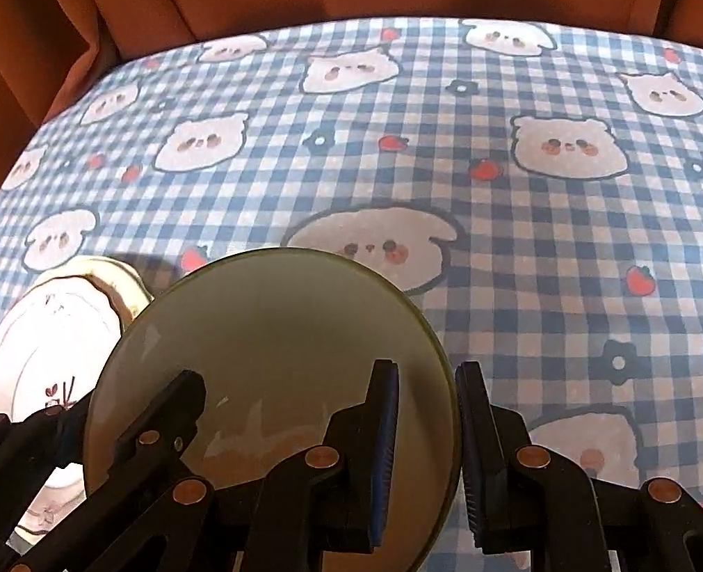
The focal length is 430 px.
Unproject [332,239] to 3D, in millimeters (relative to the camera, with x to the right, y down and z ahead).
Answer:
(-14, -32, 300)

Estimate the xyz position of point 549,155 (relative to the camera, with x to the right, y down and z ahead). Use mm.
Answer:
(157, -105, 306)

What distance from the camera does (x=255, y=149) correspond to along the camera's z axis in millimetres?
364

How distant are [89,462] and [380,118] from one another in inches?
13.23

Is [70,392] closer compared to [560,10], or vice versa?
[70,392]

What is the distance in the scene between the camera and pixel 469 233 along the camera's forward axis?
0.28 m

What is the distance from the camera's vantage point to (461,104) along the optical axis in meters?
0.35

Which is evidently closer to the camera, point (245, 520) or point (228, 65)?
point (245, 520)

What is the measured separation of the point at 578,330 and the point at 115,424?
0.810ft

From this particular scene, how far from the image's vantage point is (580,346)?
23.0cm

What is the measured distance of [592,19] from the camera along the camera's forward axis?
370 mm

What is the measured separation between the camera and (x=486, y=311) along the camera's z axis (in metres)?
0.25

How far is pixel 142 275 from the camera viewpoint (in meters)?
0.32

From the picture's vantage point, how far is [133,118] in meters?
0.44

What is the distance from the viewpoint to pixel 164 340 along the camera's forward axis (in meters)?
0.14

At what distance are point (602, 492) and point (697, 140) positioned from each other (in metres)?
0.40

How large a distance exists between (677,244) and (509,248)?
0.13 meters

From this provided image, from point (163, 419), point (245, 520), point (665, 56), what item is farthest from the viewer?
point (665, 56)

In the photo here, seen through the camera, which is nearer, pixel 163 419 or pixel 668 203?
pixel 163 419

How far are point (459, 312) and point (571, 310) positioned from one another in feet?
0.24

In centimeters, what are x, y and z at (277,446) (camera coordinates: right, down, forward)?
(-2.8, 5.7, 14.4)

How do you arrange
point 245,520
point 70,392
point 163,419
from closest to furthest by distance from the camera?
point 245,520 → point 163,419 → point 70,392

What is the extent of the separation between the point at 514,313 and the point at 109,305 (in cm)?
25.6
